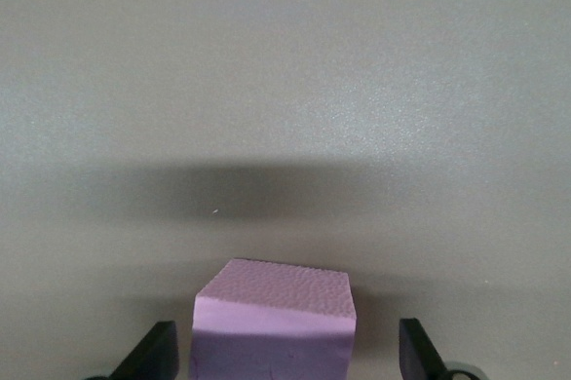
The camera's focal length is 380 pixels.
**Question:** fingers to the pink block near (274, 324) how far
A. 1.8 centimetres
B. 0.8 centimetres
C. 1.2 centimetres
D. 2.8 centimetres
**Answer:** D.

